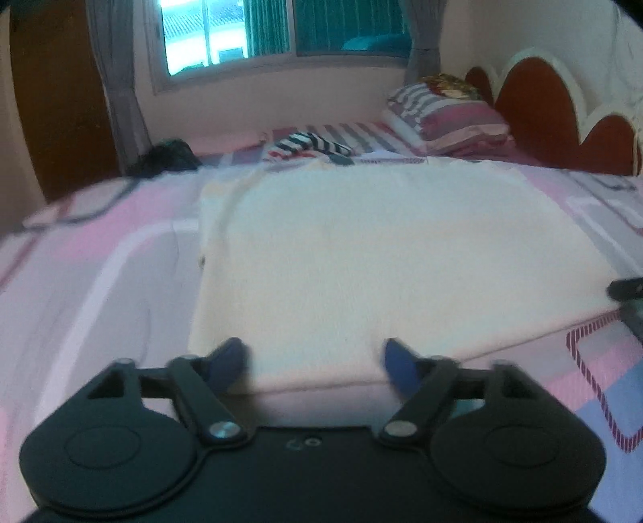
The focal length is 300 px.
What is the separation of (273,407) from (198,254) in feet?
0.479

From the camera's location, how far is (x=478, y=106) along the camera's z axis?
108.9 centimetres

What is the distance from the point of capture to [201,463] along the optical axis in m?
0.049

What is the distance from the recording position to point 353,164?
36.9 cm

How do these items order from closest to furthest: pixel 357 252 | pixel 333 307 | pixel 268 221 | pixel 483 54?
pixel 333 307
pixel 357 252
pixel 268 221
pixel 483 54

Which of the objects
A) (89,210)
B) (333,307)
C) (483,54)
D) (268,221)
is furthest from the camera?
(483,54)

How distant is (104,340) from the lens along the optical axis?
16.2cm

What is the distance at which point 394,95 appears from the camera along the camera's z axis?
1484 millimetres

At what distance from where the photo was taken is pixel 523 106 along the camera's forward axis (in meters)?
1.087

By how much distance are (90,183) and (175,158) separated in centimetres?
147.3

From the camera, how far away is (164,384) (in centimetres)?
8.7

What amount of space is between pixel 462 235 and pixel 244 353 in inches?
7.88

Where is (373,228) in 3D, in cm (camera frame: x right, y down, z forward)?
(4.9, -3.8, 24.7)

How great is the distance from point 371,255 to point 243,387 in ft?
0.430

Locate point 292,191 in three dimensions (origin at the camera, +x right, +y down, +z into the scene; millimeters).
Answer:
(-24, -87, 305)

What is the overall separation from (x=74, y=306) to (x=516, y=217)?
429mm

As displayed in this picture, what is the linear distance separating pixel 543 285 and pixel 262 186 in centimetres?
29.5

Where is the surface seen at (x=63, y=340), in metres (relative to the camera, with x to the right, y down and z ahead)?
(-0.187, 0.049, 0.158)

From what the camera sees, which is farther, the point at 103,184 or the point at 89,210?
the point at 103,184

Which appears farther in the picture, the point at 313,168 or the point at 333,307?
the point at 313,168

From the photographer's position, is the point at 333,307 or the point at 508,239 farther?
the point at 508,239

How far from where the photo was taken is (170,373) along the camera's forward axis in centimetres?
8.6

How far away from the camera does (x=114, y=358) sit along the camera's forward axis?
151 mm
